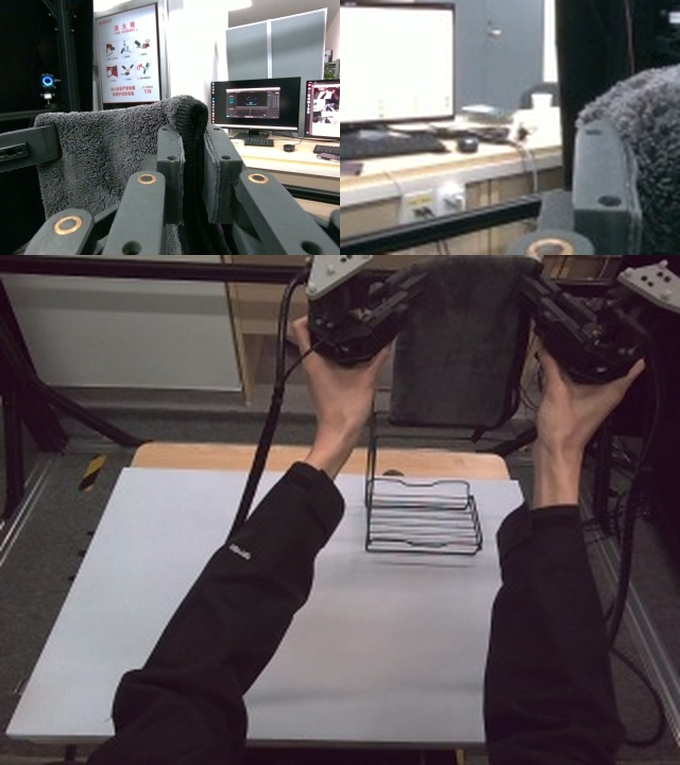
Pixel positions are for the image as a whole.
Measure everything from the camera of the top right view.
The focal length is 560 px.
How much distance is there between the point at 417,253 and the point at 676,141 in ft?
4.725

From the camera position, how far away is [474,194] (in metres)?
1.503

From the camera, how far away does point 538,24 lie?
17.360ft

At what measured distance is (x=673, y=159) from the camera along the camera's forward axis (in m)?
0.095

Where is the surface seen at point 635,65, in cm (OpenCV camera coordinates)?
(29.6, -14.7, 127.9)

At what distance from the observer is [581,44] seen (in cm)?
127.7

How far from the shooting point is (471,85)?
504.2 cm

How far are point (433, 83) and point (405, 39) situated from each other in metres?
0.155

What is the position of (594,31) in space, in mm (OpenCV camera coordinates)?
(199, -223, 1283)

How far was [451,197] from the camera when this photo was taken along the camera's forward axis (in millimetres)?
1443

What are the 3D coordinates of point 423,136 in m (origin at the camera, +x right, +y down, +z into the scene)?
(-0.243, 0.026, 1.660)

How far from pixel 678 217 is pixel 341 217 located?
130.2cm

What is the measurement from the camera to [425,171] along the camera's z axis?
1418mm

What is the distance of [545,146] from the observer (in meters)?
1.634

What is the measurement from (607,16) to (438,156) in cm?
57.7

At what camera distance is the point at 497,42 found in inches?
200.61

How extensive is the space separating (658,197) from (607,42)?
1.241m
